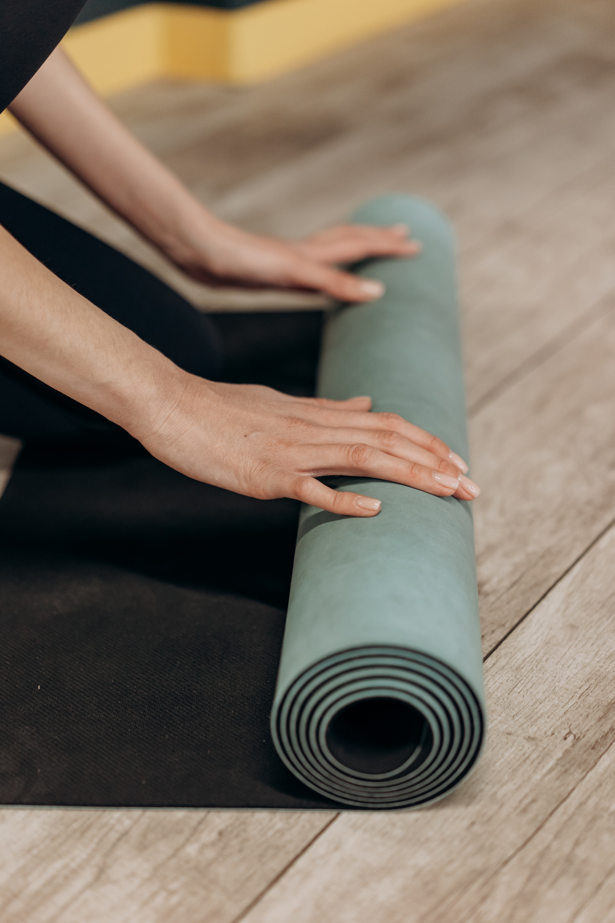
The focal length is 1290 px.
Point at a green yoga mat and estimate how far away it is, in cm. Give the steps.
Position in the image: (386, 565)
Opposite edges: (372, 805), (409, 200)
Span in pixels = √((409 - 372)² + (805 - 200)²) = 606 px
True span ≈ 36.0 cm
Depth = focal length × true span / span in pixels = 1290 × 36.0 / 606 = 76.6 cm
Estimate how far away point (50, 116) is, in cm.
100.5
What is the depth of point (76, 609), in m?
0.896
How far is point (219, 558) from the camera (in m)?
0.930
